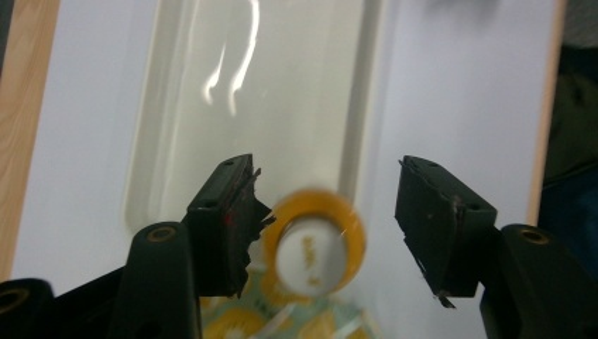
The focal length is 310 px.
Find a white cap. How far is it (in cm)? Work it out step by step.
Location: (312, 246)
Edges: (277, 256), (346, 256)
Size in the image = 346 - 277 = 69 px
Real size ≈ 2.9 cm
Distance = focal length × real size / size in the image = 310 × 2.9 / 69 = 13.0 cm
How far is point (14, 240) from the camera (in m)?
0.320
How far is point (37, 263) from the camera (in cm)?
31.6
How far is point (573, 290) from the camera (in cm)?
5.2
